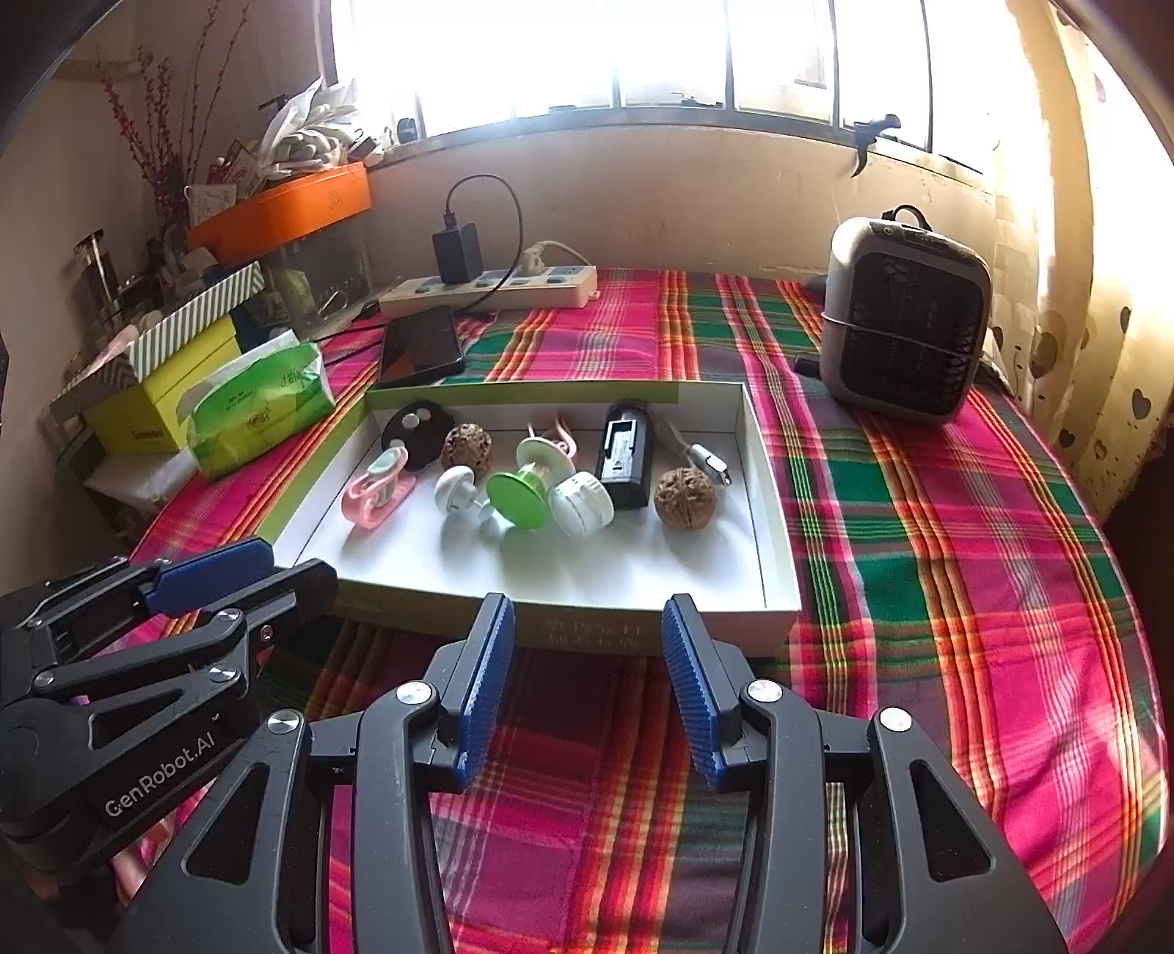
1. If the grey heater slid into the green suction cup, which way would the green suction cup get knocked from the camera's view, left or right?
left
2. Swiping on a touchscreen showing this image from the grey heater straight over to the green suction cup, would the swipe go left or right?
left
